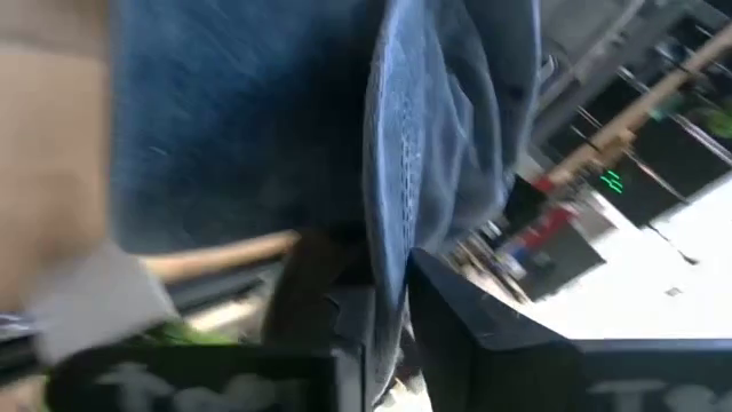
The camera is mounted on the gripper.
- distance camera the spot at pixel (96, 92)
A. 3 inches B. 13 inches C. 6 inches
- C. 6 inches
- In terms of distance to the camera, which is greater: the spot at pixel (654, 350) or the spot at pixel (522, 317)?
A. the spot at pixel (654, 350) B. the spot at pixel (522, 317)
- B. the spot at pixel (522, 317)
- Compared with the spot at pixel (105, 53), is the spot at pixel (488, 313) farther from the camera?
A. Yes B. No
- B. No
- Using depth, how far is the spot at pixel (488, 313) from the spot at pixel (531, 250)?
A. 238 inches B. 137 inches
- B. 137 inches
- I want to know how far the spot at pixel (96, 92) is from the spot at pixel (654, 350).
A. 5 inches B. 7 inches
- B. 7 inches
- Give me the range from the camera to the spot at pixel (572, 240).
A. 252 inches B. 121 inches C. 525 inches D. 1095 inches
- B. 121 inches
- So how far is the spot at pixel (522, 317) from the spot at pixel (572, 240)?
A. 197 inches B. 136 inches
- B. 136 inches
